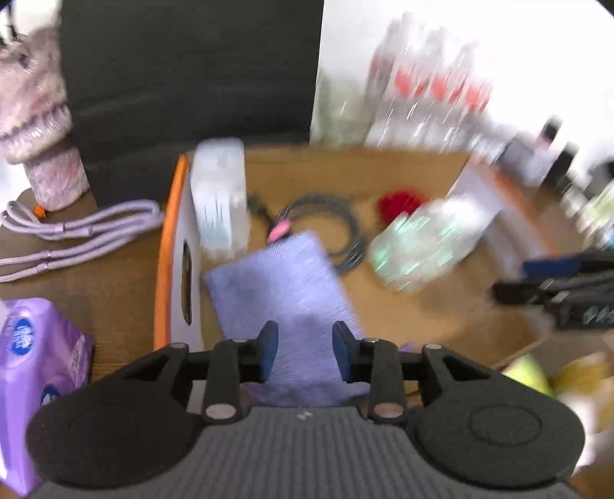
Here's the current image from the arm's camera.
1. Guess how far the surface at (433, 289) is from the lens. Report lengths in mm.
249
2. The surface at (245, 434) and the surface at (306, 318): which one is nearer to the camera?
surface at (245, 434)
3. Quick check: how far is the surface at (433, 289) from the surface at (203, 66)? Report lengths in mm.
294
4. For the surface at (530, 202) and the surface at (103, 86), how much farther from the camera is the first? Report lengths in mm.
209
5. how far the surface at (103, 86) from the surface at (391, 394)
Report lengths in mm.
310
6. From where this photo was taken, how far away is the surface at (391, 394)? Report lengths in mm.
65
